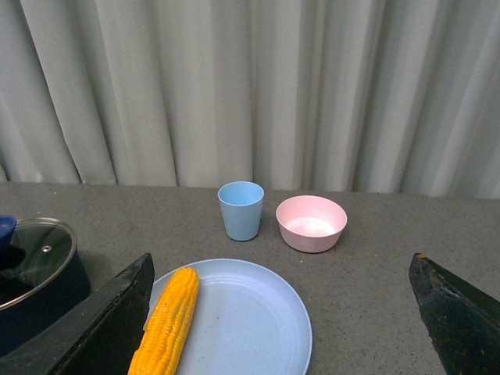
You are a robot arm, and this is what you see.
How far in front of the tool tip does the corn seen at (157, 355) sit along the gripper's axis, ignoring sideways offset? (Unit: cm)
10.7
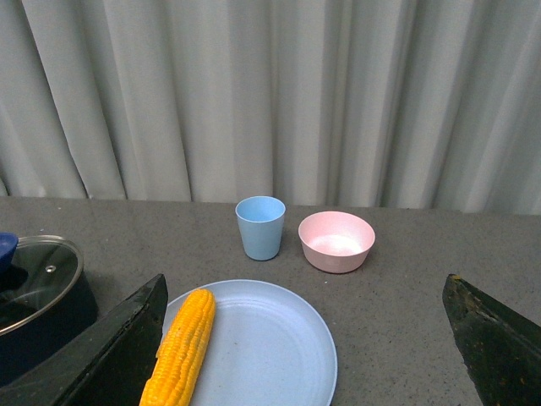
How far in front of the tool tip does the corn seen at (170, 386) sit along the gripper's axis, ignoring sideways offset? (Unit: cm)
10.6
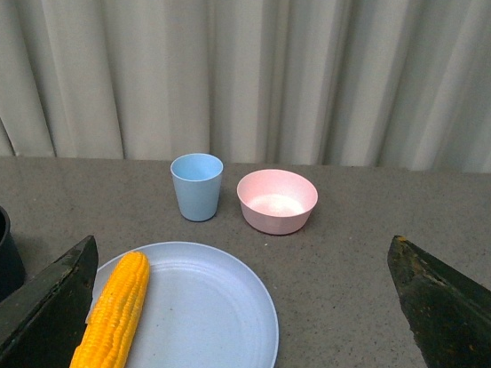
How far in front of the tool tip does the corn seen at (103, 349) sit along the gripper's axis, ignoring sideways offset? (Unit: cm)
10.9
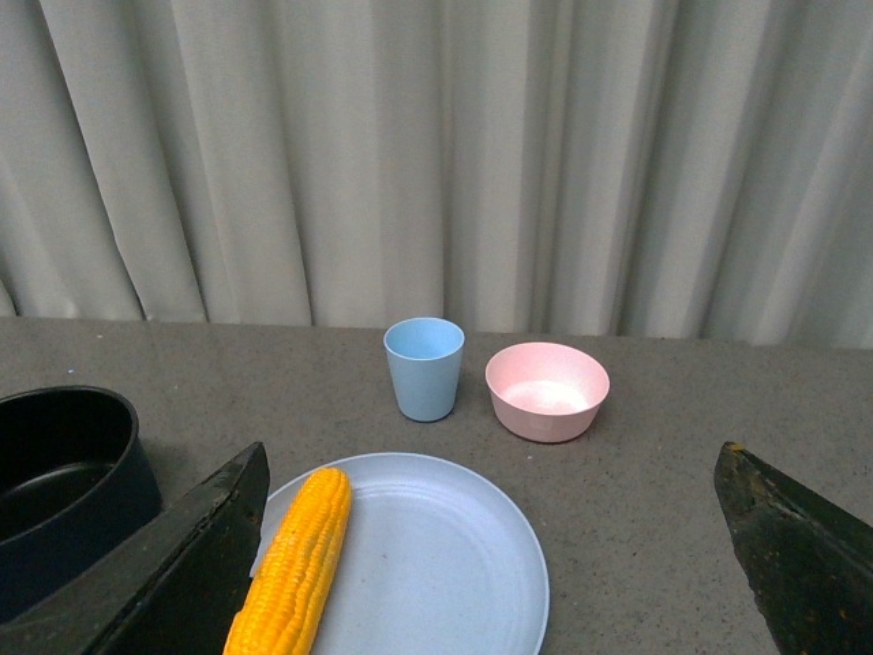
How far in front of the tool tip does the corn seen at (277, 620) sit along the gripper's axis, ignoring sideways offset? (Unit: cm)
10.7
